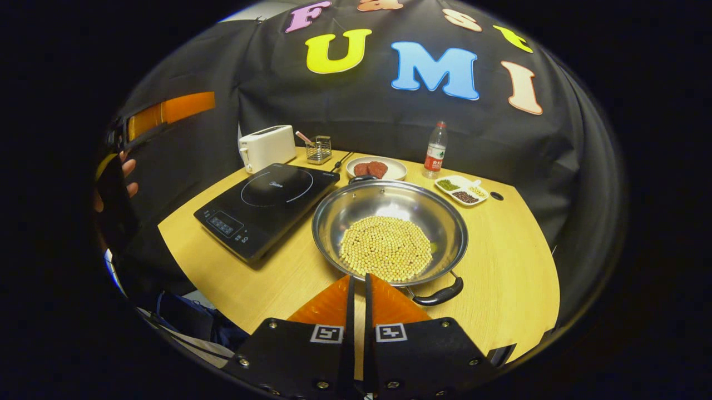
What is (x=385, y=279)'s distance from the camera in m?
0.262

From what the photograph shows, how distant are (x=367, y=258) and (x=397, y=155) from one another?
22.50 inches

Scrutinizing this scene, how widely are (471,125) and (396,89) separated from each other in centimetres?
33.5

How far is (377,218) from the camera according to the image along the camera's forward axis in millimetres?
387

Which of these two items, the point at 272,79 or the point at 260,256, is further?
the point at 272,79

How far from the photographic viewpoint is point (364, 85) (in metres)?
0.587

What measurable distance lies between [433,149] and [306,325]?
23.74 inches

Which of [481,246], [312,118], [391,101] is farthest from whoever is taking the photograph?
[312,118]

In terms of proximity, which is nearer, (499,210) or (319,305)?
(319,305)

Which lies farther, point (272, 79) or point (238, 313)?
point (272, 79)

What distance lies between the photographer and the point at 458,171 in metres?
0.655

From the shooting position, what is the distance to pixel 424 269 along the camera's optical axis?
0.896 feet

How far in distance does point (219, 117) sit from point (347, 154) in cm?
84.6

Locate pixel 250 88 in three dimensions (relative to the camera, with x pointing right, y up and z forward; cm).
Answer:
(-56.4, 69.2, 61.4)

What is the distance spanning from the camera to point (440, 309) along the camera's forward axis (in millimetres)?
208

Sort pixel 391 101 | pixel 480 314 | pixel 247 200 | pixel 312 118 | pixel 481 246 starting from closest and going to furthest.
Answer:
1. pixel 480 314
2. pixel 481 246
3. pixel 247 200
4. pixel 391 101
5. pixel 312 118

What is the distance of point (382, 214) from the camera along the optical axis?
393 mm

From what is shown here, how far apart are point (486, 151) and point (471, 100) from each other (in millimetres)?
239

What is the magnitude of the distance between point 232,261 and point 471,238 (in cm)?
50.9

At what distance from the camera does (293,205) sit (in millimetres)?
354

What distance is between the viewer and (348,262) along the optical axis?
0.290 metres

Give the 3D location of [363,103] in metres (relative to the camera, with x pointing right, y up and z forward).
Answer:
(0.027, 0.481, 0.637)

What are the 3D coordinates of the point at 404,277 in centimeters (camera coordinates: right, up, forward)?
(7.8, -13.8, 26.5)
